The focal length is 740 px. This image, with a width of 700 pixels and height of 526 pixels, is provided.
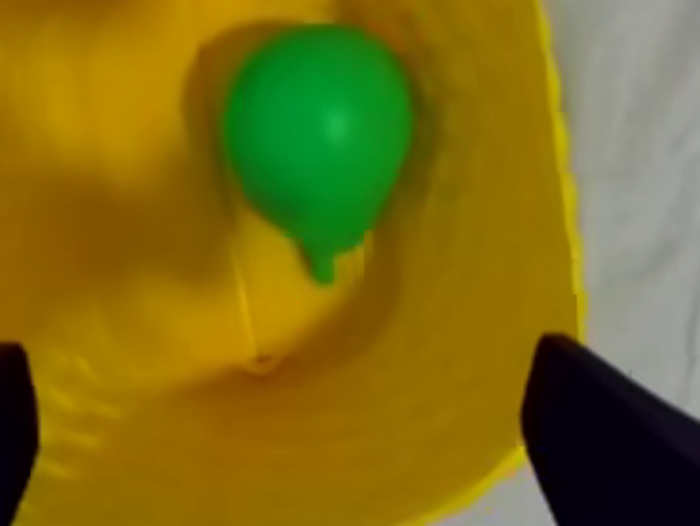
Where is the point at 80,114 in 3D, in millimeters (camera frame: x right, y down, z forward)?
(-103, -57, 266)

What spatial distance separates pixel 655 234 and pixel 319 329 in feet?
0.52

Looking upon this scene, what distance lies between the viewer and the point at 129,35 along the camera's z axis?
26.6 centimetres

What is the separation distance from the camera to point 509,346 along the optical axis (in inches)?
8.64

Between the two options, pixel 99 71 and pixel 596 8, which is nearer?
pixel 99 71

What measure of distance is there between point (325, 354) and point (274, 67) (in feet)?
0.38

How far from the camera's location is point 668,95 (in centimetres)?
30.7

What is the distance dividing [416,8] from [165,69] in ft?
0.33

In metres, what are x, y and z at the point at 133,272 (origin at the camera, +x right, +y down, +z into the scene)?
(-0.085, 0.004, 0.280)

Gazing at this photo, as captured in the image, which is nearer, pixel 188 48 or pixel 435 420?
pixel 435 420

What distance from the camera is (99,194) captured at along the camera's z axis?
272 millimetres

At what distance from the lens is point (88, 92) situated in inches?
10.48

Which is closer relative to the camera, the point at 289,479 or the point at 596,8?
the point at 289,479

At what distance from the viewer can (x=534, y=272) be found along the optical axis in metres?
0.21

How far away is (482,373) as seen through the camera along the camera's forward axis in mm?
225

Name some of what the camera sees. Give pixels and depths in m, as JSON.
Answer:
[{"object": "pear", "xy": [319, 126], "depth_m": 0.231}]

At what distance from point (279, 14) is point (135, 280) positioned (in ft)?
0.39

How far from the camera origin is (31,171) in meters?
0.25
